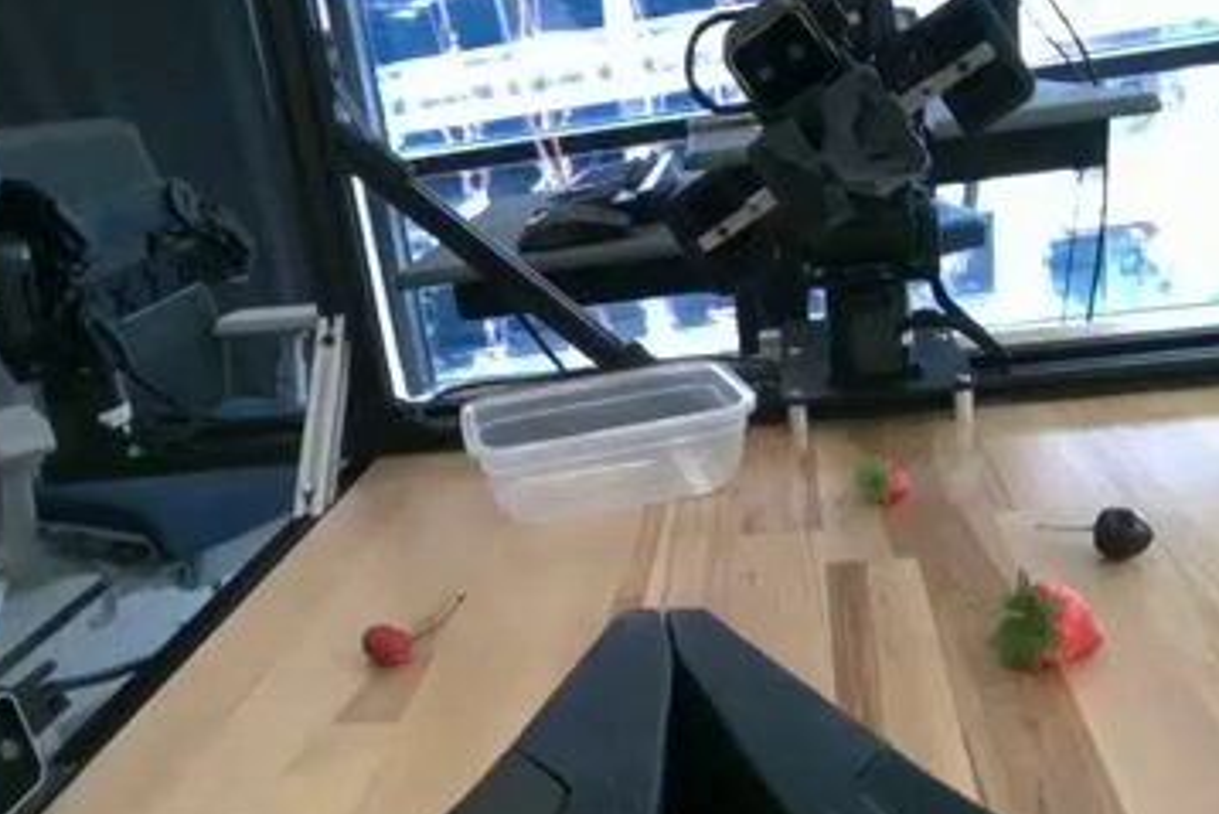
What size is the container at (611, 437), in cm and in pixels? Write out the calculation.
Real span ≈ 15.5 cm
Edge pixels: (481, 466), (746, 417)
Apparent span = √((746 − 481)² + (466 − 417)²) = 269 px
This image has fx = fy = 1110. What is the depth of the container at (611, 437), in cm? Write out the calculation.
Distance from the camera = focal length × real span ÷ apparent span = 1110 × 15.5 ÷ 269 = 64.0 cm
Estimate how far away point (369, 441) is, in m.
0.80
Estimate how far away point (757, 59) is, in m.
0.57
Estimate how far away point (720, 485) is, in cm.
65.9
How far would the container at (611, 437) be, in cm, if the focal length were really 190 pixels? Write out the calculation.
Distance from the camera = focal length × real span ÷ apparent span = 190 × 15.5 ÷ 269 = 10.9 cm
